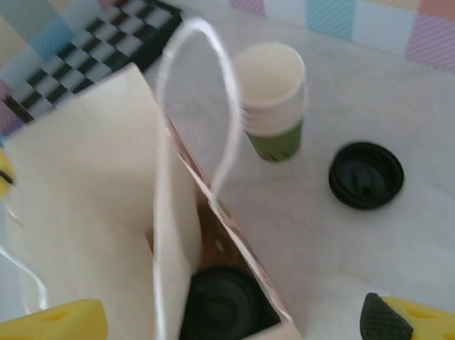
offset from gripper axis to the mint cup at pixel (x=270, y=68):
right by 45 millimetres, up by 30 millimetres
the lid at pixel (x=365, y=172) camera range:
428 millimetres
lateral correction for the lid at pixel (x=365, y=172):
right
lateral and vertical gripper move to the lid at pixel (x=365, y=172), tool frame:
right by 173 millimetres, down by 95 millimetres
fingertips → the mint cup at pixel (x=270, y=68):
350 millimetres
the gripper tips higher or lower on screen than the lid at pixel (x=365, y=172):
lower
